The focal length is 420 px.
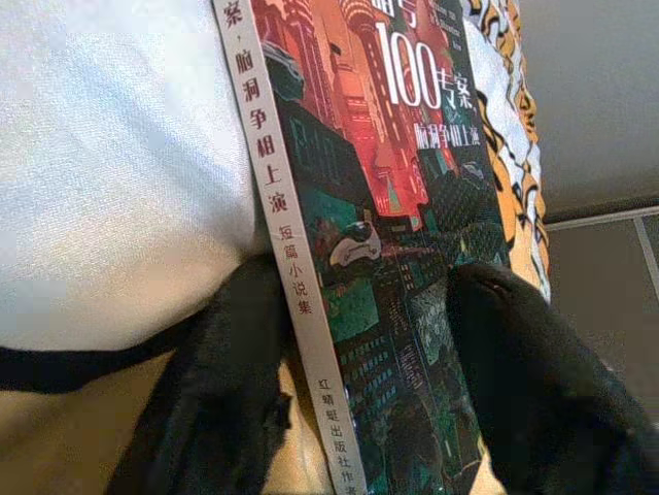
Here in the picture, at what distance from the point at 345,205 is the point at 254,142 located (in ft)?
0.086

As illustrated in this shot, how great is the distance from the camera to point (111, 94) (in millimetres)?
71

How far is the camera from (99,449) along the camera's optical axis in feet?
0.231

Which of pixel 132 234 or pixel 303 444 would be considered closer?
pixel 132 234

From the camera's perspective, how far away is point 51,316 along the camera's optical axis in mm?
68

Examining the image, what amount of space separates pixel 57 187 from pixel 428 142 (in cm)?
11.7

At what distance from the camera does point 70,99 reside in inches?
2.63

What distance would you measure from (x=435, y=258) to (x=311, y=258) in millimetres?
65

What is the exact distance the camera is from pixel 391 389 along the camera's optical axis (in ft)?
0.364

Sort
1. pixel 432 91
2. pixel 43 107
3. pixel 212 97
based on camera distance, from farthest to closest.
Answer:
1. pixel 432 91
2. pixel 212 97
3. pixel 43 107

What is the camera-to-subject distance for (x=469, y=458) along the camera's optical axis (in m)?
0.142

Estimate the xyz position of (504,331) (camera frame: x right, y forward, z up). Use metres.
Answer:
(0.030, 0.073, -0.014)

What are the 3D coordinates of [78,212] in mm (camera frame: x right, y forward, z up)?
(-42, 69, 6)

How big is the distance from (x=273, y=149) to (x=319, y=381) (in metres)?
0.053

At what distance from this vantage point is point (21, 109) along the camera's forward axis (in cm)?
6.2

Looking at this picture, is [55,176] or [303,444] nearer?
[55,176]

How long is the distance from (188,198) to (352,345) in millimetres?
49

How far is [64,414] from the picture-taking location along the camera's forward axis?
2.75 inches

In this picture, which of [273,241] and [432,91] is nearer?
[273,241]

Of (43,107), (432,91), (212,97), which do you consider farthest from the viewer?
(432,91)

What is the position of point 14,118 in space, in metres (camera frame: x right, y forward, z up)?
(-0.047, 0.061, 0.020)

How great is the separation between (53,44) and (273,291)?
2.23 inches

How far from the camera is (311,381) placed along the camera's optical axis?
9.7 centimetres
